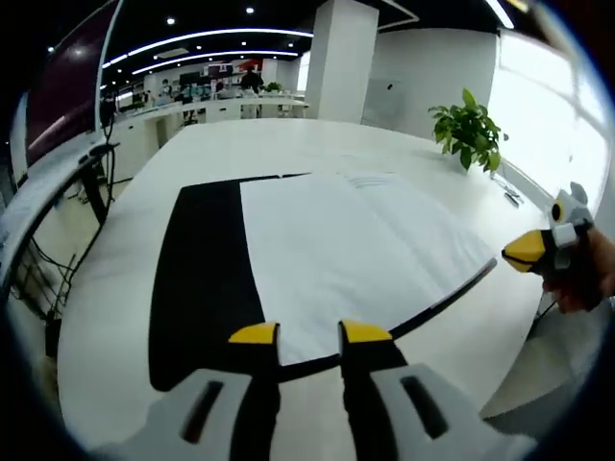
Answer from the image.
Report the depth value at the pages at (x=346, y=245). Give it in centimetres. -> 23.4
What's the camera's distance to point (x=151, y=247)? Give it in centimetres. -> 19.7
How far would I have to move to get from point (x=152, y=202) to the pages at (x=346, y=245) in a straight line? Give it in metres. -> 0.323
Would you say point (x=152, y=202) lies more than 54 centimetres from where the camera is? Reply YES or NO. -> NO.
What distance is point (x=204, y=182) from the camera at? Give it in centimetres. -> 32.7
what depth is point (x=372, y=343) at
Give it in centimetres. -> 8.2
